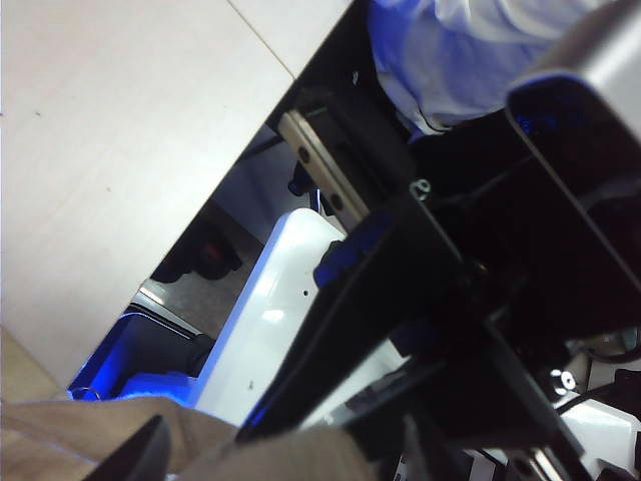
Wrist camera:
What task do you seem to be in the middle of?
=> Unclear; perhaps handling brown cloth
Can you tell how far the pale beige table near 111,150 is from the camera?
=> From where the picture was taken, the pale beige table near 111,150 is about 0.367 metres away.
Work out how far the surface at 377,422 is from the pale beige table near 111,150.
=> Between the surface at 377,422 and the pale beige table near 111,150, the distance is 0.331 metres.
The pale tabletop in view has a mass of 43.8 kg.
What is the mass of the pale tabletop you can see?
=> The pale tabletop has a mass of 43.8 kg.
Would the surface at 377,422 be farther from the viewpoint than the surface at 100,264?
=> no
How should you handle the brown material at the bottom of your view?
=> Grip it gently and avoid snagging it
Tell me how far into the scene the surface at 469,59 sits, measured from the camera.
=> Measured from the camera, the surface at 469,59 is 0.708 metres away.
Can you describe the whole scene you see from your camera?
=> A pale tabletop fills the upper left, with brown, fabric-like material along the bottom edge. Dark mechanical parts with metal screws take up much of the right side. Beyond the table edge there is a white, rounded panel, something bright blue at the lower left, and a crumpled blue and white bag-like item at the top right.
